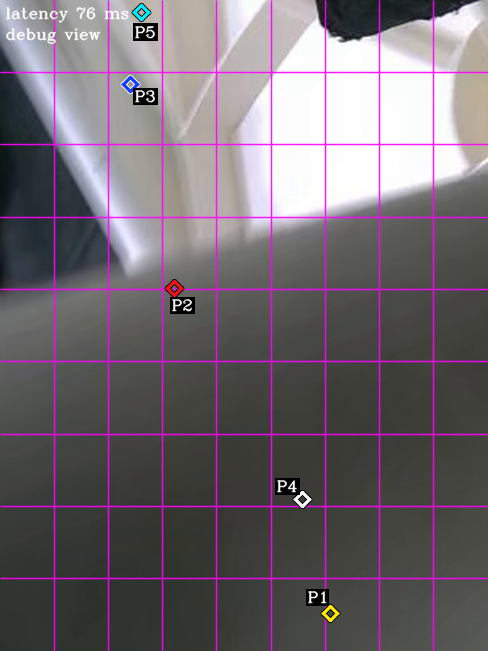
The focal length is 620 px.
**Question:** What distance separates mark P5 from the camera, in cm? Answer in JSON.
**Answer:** {"result_cm": 34.1}

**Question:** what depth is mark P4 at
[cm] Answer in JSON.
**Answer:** {"result_cm": 5.2}

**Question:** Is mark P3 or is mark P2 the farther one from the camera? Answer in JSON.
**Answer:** {"result": "mark P3"}

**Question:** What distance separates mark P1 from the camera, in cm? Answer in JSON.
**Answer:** {"result_cm": 4.9}

